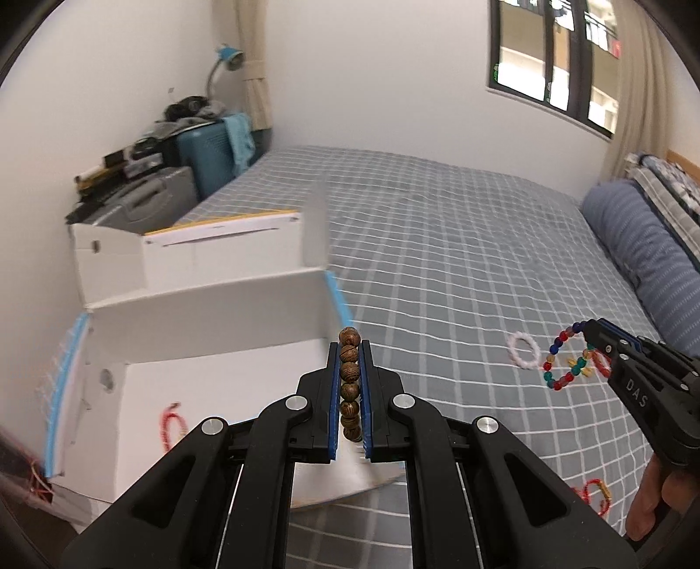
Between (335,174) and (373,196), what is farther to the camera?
(335,174)

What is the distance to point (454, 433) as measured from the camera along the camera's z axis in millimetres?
66

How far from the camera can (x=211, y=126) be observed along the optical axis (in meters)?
0.787

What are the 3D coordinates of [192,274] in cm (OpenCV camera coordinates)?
(-30.5, -2.6, 46.3)

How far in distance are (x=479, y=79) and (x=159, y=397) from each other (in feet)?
4.530

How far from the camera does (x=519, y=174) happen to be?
97.0 cm

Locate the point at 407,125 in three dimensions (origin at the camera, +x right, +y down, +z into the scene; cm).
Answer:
(25.2, -69.5, 98.7)

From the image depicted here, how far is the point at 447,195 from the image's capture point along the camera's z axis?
2.810ft

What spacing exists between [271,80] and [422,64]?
2.229ft

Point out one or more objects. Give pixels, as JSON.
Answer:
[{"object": "brown wooden bead bracelet", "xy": [349, 385]}, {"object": "red cord bracelet", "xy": [172, 425]}]

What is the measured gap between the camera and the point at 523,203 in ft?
2.746

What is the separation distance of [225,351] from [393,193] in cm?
72.4

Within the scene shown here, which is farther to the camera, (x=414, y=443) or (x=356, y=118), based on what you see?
(x=356, y=118)

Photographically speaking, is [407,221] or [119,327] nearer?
[119,327]

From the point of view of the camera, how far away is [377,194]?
33.35 inches

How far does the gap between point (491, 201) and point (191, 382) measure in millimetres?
1008

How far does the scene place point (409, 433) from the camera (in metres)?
0.067

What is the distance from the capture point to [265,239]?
19.75 inches
